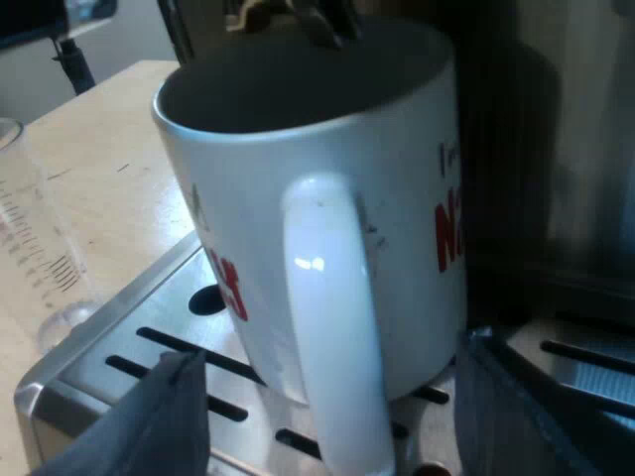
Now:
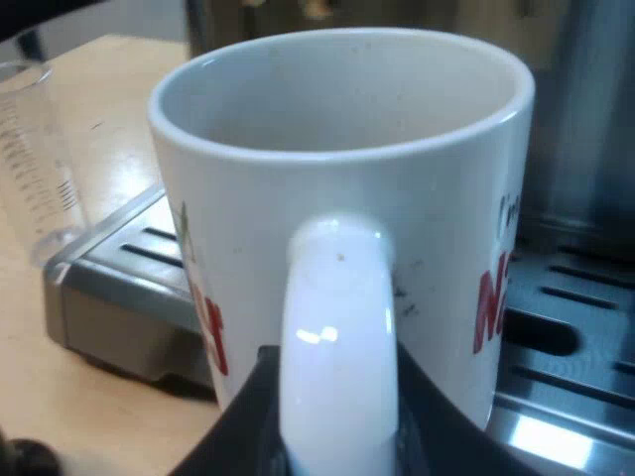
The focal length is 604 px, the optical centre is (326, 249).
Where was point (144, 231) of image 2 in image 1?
[140, 331]
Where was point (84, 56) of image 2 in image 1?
[125, 80]
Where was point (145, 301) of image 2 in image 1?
hidden
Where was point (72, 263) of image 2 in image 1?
[46, 384]
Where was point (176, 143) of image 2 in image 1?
moved
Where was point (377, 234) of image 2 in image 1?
moved
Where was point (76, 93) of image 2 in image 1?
[112, 125]
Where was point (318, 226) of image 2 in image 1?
moved
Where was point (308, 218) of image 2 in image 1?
moved
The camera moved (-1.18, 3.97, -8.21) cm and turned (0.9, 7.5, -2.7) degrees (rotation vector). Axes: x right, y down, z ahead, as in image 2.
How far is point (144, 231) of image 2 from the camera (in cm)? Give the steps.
Same point in image 1: (140, 331)
Lens distortion: small
With the camera's turn undone = (140, 331) rotated by (-0.9, -7.5, 2.7) degrees = (45, 334)
Disparity in y = 334 − 231 = 103 px
Pixels from centre = 334 − 249 = 85 px
Depth = (focal length × move down − pixels from centre × move ahead) / disparity = (604 × 3.97 − 85 × (-8.21)) / 103 = (2397.88 − (-697.85)) / 103 = 3095.73 / 103 = 30.1 cm
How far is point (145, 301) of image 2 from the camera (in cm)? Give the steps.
Same point in image 1: hidden, so can't triangulate
Depth ≈ 26.9 cm
